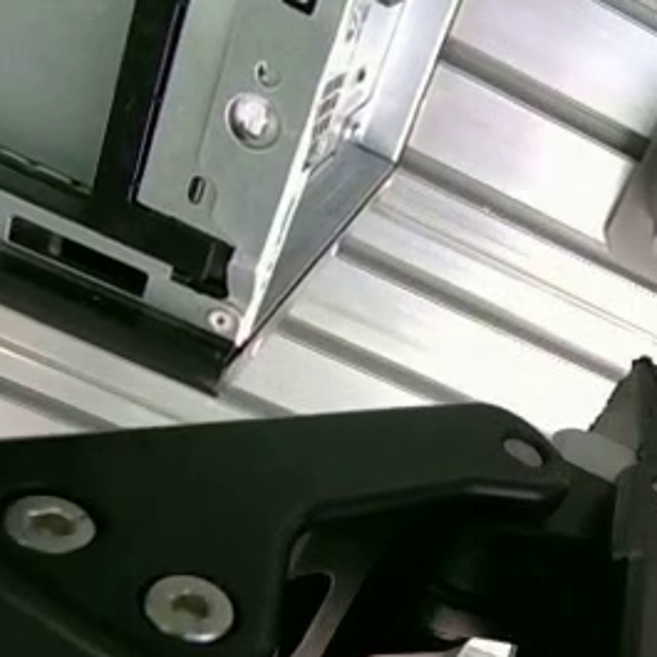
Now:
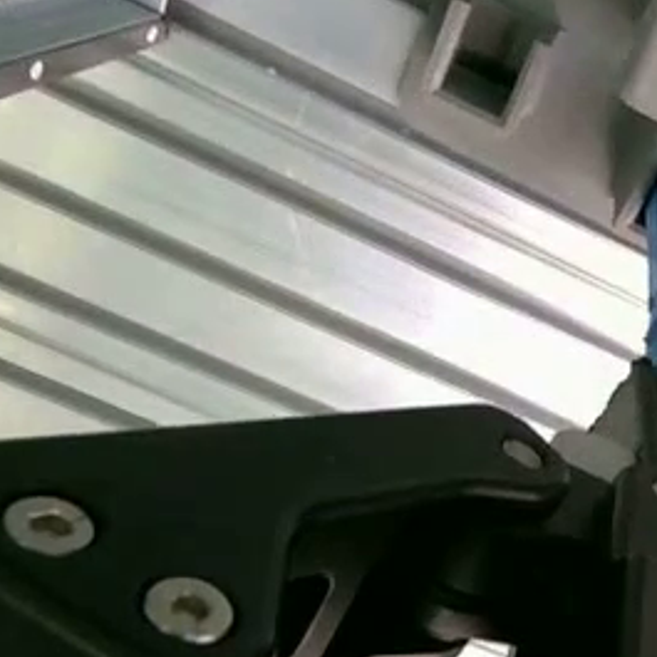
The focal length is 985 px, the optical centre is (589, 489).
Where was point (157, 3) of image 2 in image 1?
[392, 153]
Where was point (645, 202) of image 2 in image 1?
out of view
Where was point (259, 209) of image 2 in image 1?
[459, 329]
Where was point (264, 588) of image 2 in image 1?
on the gripper
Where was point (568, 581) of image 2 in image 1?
on the gripper
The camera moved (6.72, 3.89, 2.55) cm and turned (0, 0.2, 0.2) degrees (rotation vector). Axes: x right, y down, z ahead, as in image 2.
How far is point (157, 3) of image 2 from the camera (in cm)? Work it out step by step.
In image 1: (392, 153)
Lens distortion: too large to triangulate
Depth by eye ≈ 30.5 cm
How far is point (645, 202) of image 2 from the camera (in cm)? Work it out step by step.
In image 1: out of view, so can't triangulate
Depth by eye ≈ 30.1 cm
